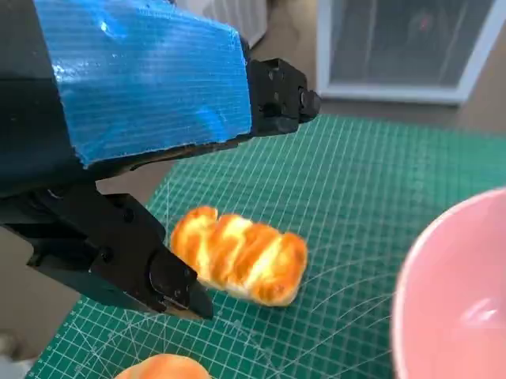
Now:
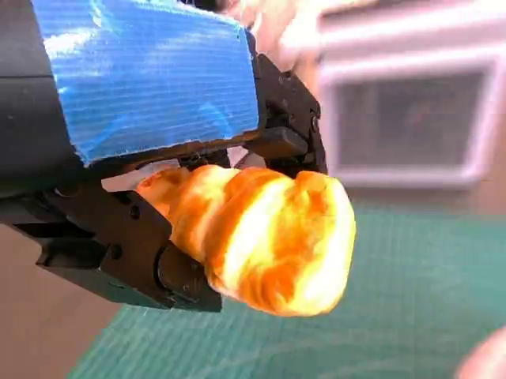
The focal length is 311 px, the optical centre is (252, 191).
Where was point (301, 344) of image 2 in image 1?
[296, 229]
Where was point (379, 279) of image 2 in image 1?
[362, 182]
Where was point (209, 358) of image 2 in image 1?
hidden
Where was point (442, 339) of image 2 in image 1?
[404, 226]
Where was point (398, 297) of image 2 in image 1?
[376, 196]
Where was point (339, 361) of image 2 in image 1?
[325, 240]
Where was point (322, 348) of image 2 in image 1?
[313, 231]
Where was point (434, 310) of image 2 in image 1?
[402, 206]
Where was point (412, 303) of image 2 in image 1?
[385, 200]
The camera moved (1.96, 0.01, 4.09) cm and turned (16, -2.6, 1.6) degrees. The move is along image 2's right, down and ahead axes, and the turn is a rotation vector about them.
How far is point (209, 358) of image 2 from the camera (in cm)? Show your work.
Same point in image 1: hidden, so can't triangulate
Depth ≈ 22.3 cm
